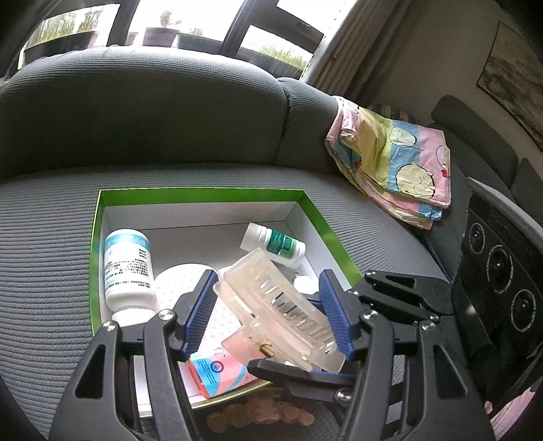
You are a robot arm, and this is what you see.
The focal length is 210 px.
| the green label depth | 25 centimetres |
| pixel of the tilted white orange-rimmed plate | Not found |
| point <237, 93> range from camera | 37 centimetres |
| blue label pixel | <127, 267> |
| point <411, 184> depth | 62 centimetres |
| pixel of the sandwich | Sandwich not found |
